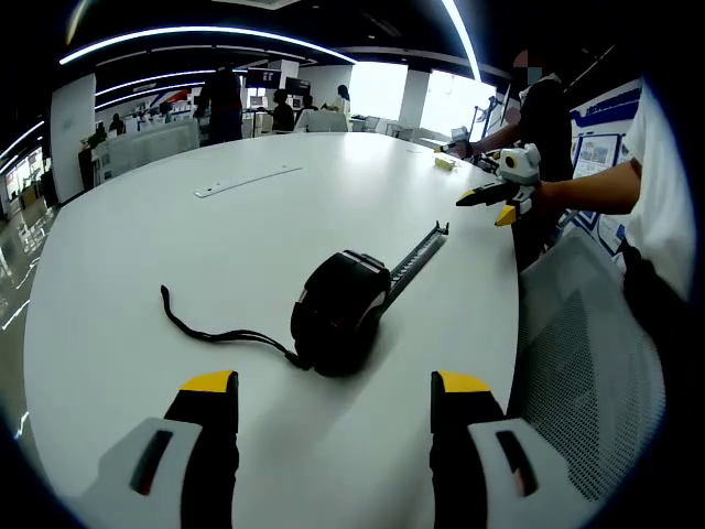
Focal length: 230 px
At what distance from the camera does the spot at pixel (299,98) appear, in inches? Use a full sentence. From the viewpoint of this photo, the spot at pixel (299,98) is 137.1in away.
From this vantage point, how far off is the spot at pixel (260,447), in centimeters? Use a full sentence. The distance between the lens and the spot at pixel (260,447) is 11.8cm.
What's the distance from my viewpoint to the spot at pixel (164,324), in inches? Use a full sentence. The spot at pixel (164,324) lies at roughly 6.8in from the camera.
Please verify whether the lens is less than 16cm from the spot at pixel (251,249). No
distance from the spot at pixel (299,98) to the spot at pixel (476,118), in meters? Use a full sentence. The direct distance between the spot at pixel (299,98) and the spot at pixel (476,118) works out to 3.143m.
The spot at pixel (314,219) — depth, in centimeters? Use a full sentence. The z-distance from the camera to the spot at pixel (314,219) is 36.4cm.
